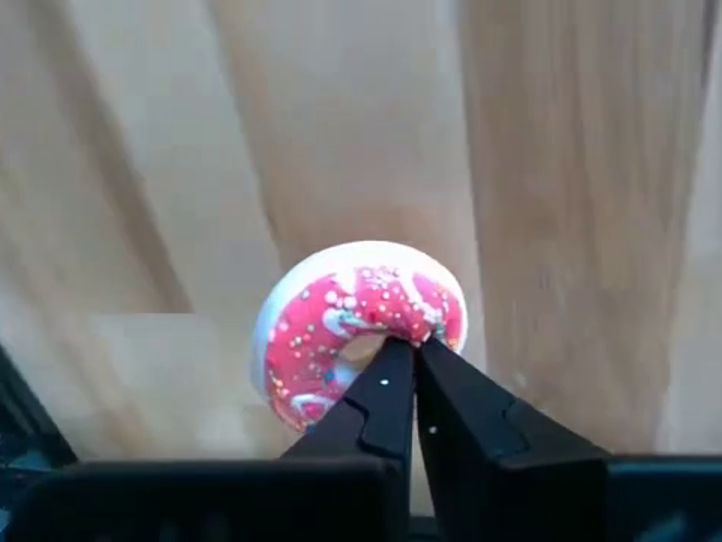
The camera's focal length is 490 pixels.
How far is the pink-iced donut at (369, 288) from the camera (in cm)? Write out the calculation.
Actual span ≈ 4.9 cm
Opposite edges: (254, 369), (449, 271)
Apparent span = √((449 - 254)² + (369 - 271)²) = 218 px
Depth = focal length · actual span / apparent span = 490 · 4.9 / 218 = 11.0 cm
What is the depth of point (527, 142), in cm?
10.1
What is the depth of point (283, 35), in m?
0.104
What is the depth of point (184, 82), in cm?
11.5
